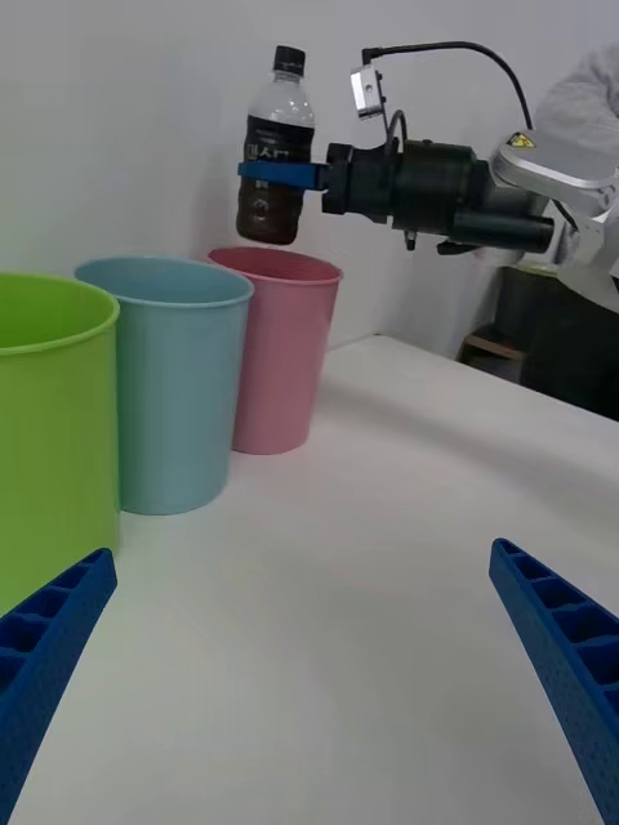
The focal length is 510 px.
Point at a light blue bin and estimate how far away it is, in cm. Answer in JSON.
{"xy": [169, 380], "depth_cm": 39.6}
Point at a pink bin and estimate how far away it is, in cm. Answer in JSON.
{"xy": [285, 349], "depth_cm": 52.0}
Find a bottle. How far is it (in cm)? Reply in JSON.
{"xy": [274, 148], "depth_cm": 45.9}
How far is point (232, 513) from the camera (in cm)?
48.1
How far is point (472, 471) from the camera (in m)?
0.633
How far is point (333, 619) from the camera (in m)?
0.390
